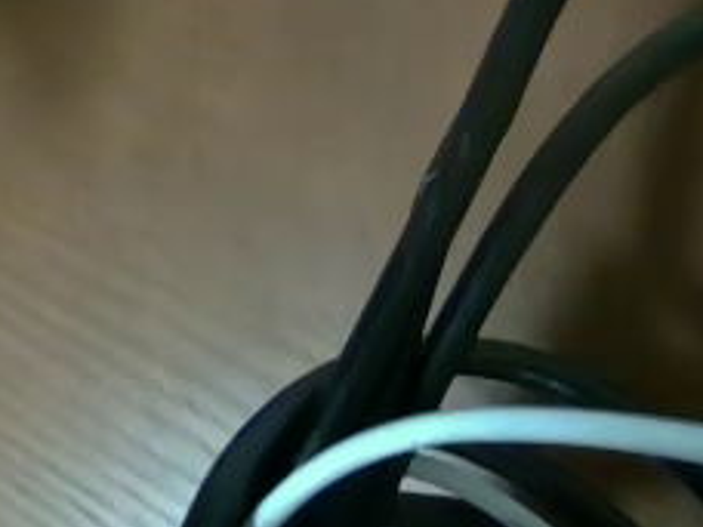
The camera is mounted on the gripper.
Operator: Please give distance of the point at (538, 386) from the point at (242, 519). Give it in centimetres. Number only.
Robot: 4.9
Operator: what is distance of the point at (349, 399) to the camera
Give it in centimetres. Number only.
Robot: 10.1
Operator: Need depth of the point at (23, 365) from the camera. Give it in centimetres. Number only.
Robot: 16.9
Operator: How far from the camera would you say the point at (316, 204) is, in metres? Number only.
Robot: 0.155
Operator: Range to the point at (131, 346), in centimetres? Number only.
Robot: 16.3
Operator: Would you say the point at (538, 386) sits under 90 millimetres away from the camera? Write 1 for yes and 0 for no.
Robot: 0
